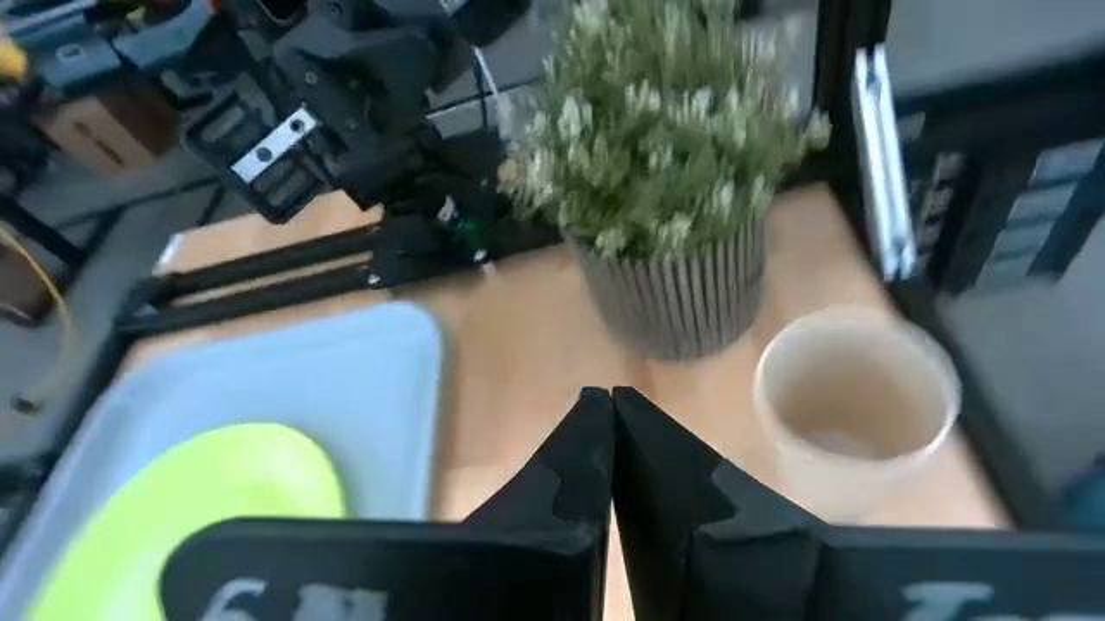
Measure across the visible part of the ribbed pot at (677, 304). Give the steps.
Actual size ≈ 11.0 cm
Edges: (597, 304), (761, 284)
Size in the image = √((761 − 597)² + (304 − 284)²) = 165 px
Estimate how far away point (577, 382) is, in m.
0.42
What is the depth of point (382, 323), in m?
0.49
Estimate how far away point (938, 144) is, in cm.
43.9
